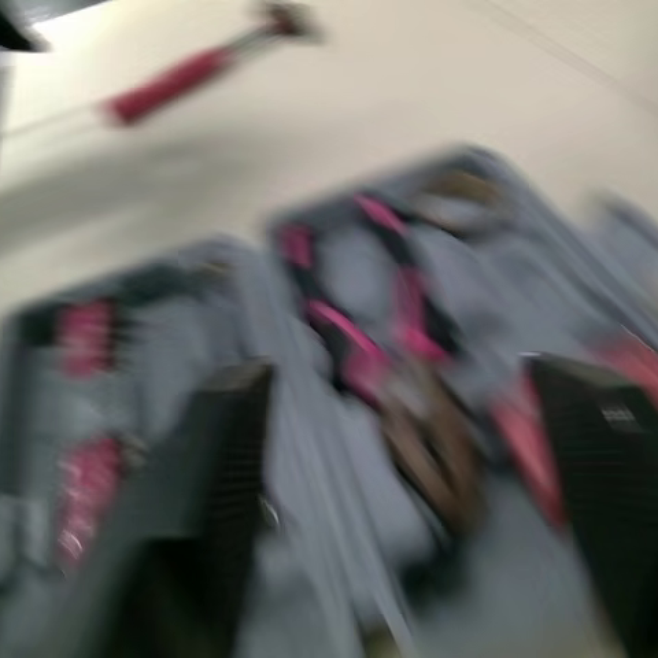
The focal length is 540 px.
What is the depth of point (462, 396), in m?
0.19
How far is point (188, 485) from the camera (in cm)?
6.6
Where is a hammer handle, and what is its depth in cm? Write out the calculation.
Position in the image: (203, 67)
Opposite edges: (112, 116), (234, 52)
Size in pixels = sqrt((234 - 112)**2 + (116 - 52)**2) = 138 px
True size ~ 11.0 cm
Depth = focal length * true size / size in pixels = 540 * 11.0 / 138 = 43.0 cm
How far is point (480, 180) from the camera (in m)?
0.26
